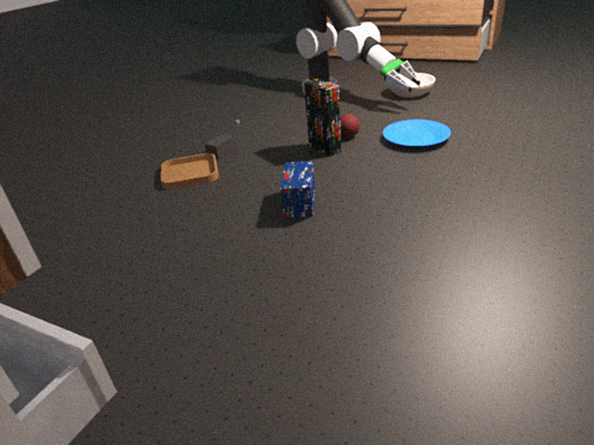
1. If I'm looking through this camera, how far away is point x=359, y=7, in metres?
1.85
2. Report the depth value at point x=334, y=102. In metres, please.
1.17
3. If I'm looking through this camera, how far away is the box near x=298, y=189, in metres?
0.96
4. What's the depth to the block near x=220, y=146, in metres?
1.27
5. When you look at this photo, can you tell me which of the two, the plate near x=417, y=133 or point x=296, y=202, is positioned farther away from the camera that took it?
plate near x=417, y=133
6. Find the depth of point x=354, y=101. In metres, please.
1.58
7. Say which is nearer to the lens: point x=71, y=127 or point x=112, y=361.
point x=112, y=361
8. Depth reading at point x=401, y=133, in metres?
1.31
